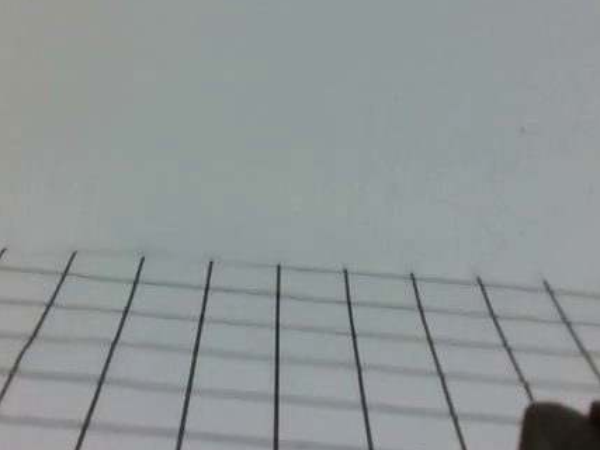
- For this image, determine the depth of the point at (211, 388).
A) 41 cm
B) 20 cm
C) 9 cm
- A
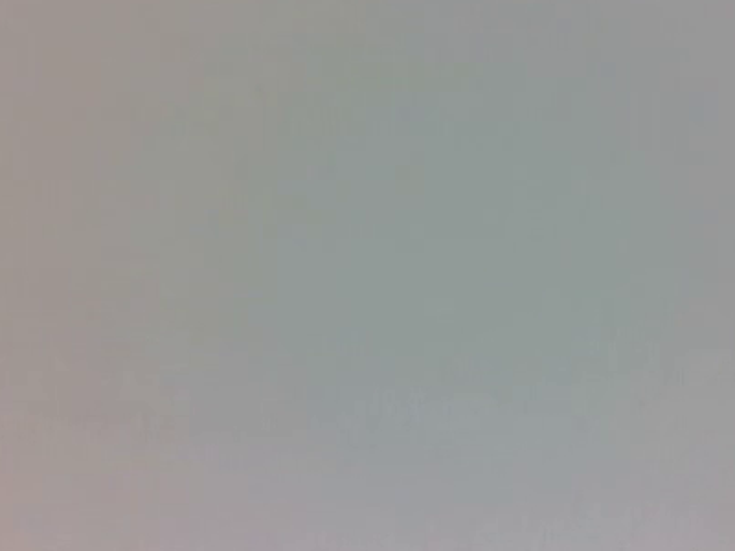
- For this image, determine the depth of the point at (684, 13).
A) 177 cm
B) 347 cm
C) 46 cm
D) 90 cm
- C
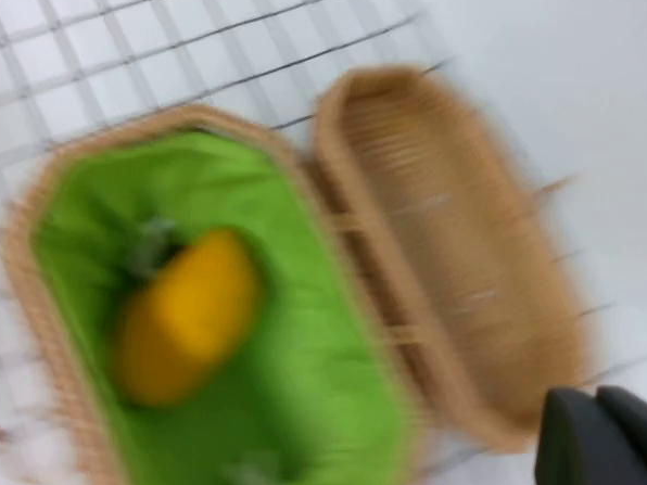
- For this image, determine the depth of the point at (557, 228).
A) 326 cm
B) 53 cm
C) 97 cm
D) 178 cm
- B
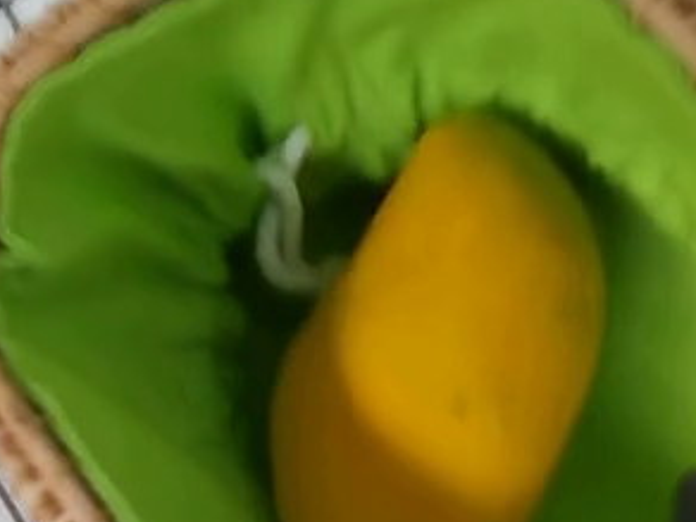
- For this image, determine the depth of the point at (377, 27).
A) 34 cm
B) 20 cm
C) 56 cm
- A
